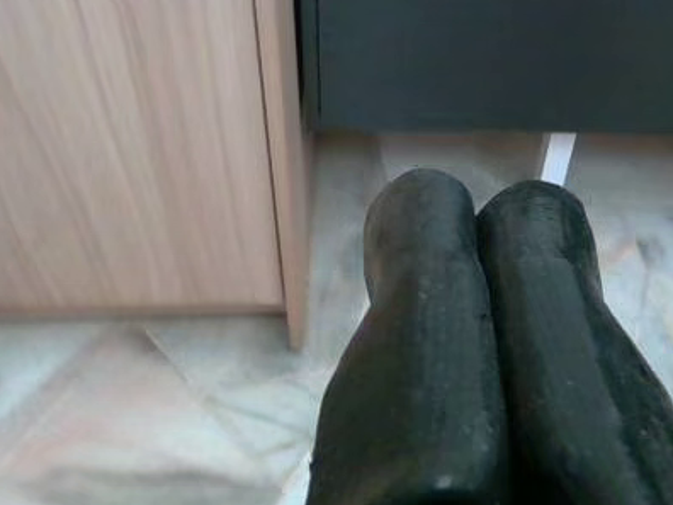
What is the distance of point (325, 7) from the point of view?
2.392 ft

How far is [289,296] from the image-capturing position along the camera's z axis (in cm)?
81.6

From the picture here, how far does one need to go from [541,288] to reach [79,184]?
68.3 cm

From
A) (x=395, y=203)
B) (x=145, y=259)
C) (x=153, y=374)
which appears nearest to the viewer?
(x=395, y=203)

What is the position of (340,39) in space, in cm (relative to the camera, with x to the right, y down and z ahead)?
(0.4, -23.8, 75.8)

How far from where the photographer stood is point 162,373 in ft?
2.871

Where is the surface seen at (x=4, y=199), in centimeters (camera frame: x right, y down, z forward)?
(-32.1, -5.3, 70.9)

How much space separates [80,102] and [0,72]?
0.212 ft

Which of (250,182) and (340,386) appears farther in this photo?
(250,182)

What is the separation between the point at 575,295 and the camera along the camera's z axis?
69 millimetres

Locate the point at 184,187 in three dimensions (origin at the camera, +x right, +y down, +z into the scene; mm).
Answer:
(-148, -65, 698)

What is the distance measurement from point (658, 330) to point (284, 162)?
0.574 m

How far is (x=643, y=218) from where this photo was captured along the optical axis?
1060 mm

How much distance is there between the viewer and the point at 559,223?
86 millimetres

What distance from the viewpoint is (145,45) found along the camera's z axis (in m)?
0.580

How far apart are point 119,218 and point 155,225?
0.035m

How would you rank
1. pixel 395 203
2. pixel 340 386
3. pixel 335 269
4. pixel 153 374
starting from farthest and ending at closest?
1. pixel 335 269
2. pixel 153 374
3. pixel 395 203
4. pixel 340 386

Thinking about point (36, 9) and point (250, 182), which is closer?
point (36, 9)

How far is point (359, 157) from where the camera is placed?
116.6cm

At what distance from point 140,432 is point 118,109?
383mm

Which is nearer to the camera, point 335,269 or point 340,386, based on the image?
point 340,386

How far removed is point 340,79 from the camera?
31.32 inches

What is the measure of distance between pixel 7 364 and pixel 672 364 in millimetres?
828
